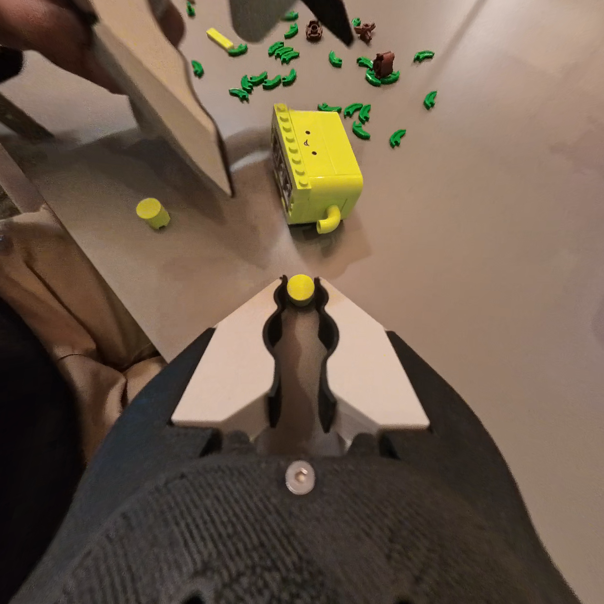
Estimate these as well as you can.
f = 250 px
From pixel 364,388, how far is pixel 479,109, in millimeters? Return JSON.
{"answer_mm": 256}
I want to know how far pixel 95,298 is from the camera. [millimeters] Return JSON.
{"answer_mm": 250}
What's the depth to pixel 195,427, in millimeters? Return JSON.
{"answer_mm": 63}
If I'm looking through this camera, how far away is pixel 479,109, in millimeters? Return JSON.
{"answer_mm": 204}
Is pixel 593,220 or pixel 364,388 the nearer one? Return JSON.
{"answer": "pixel 364,388"}
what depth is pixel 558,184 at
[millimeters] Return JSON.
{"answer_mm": 181}
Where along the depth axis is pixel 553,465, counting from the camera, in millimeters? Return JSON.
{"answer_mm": 129}
